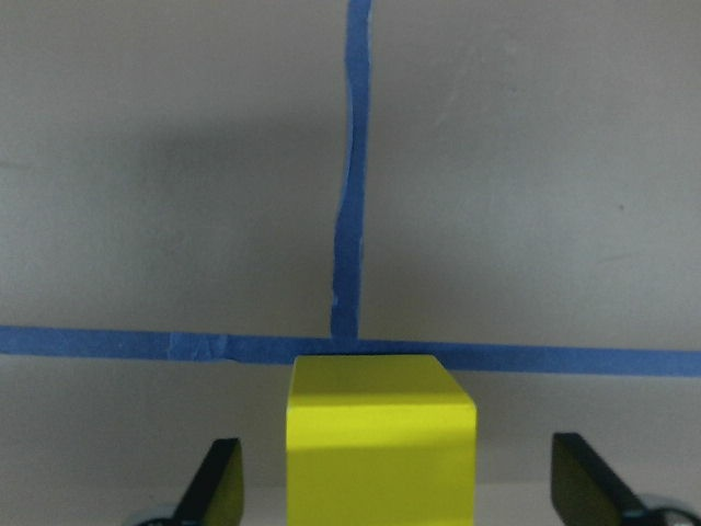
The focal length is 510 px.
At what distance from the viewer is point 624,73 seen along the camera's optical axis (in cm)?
18.3

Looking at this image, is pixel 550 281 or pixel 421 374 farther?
pixel 550 281

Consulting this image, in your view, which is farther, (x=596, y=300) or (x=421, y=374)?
(x=596, y=300)

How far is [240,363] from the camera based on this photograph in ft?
0.601

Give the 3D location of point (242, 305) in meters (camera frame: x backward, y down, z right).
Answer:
(-0.182, 0.015, -0.040)

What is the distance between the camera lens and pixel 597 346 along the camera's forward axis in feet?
0.627

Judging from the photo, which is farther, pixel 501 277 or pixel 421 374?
pixel 501 277

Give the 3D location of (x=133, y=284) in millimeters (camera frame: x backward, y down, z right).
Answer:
(-179, 8, -78)

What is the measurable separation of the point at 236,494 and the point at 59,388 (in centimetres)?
8.5

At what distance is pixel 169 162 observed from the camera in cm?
17.6

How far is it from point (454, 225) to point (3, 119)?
0.160 metres

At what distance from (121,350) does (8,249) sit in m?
0.052

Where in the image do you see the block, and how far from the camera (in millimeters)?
(378, 437), 134 millimeters

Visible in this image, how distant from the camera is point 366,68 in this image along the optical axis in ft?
0.583

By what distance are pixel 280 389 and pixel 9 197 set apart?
115 millimetres

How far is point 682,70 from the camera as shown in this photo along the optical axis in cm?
18.4

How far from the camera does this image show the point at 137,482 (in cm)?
18.4

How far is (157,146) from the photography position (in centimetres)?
17.5
